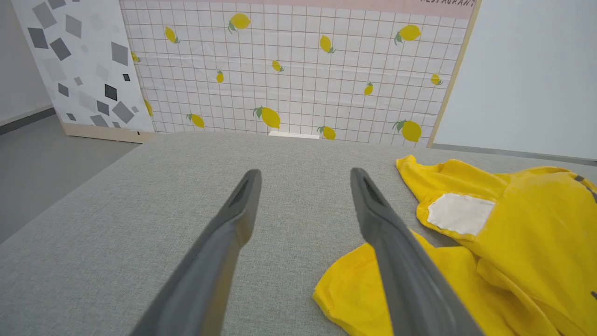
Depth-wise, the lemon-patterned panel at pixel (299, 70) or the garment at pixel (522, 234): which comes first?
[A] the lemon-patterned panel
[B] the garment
B

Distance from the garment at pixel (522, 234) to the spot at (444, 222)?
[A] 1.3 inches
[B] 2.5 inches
B

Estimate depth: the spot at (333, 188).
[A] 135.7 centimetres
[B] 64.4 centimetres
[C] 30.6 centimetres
C

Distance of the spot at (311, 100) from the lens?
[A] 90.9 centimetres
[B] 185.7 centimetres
A

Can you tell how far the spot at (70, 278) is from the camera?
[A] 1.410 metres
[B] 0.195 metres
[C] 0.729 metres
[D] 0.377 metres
B

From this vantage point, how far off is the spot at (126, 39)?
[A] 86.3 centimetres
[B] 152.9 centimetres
A

